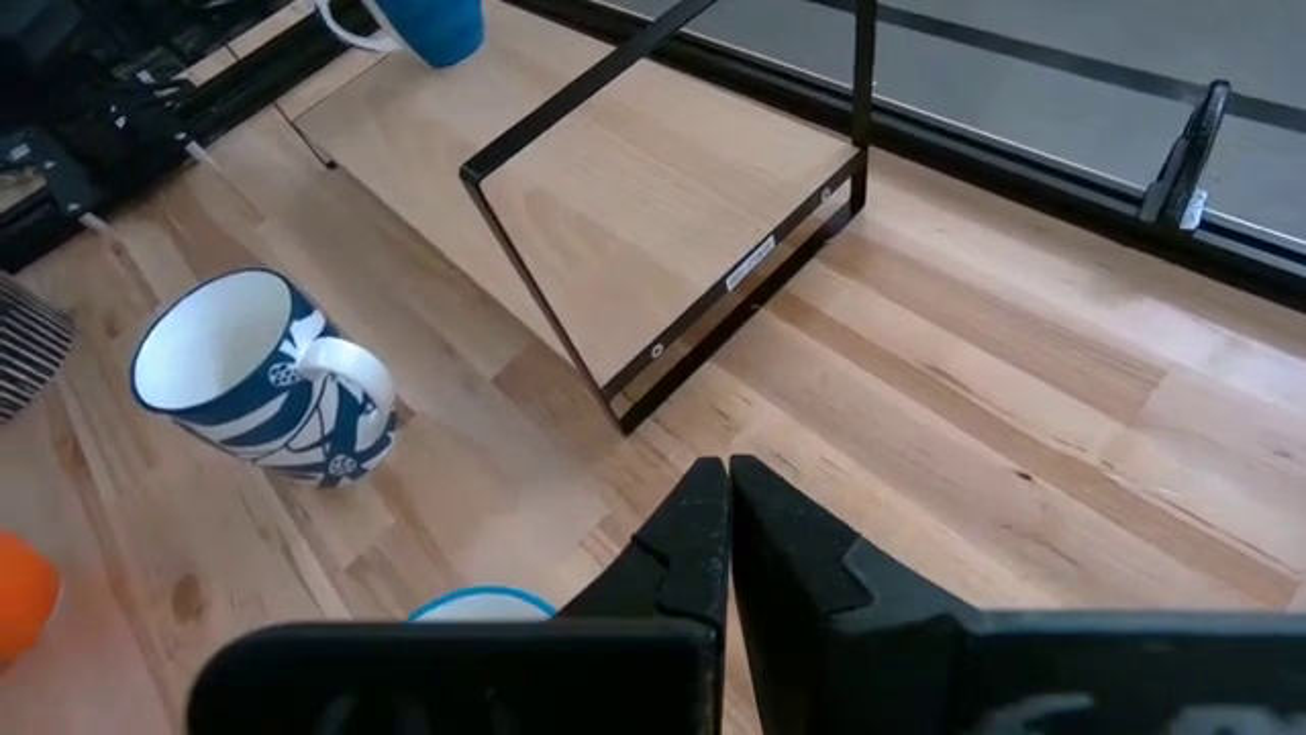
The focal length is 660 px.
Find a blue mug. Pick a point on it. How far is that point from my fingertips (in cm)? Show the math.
Where the fingertips would meet: at (730, 482), depth ~ 10.9 cm
Blue mug: at (233, 395), depth ~ 28.7 cm
Ahead = object depth - fingertip depth = 28.7 - 10.9 = 17.8 cm
Right of the fingertips ~ -20.0 cm
Down from the fingertips ~ -0.8 cm
Straight-line distance = sqrt(ahead**2 + right**2 + down**2) = sqrt(17.8**2 + (-20.0)**2 + (-0.8)**2) = 26.8 cm
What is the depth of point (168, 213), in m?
0.581
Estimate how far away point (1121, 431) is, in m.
0.295
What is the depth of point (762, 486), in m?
0.090
